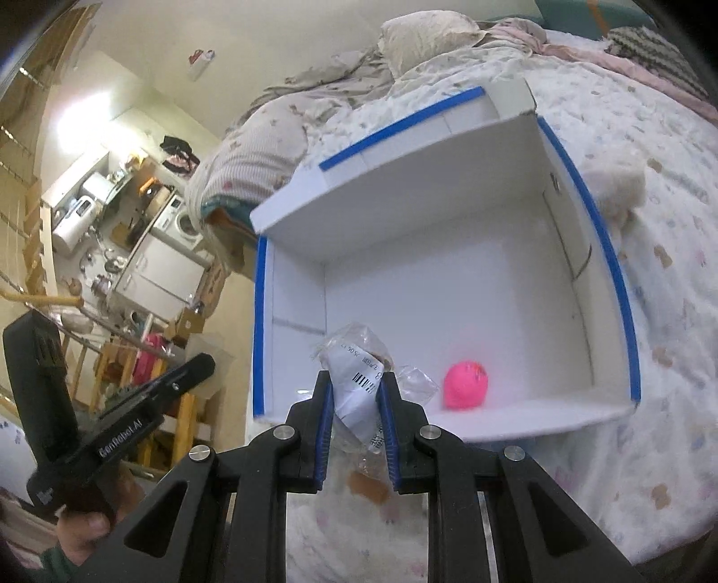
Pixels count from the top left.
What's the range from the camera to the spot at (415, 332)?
0.307 m

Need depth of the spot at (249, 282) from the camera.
1.843 m

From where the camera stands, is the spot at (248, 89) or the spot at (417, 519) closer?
the spot at (417, 519)

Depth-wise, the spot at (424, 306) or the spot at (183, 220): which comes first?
the spot at (424, 306)

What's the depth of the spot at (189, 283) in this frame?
2.431 m

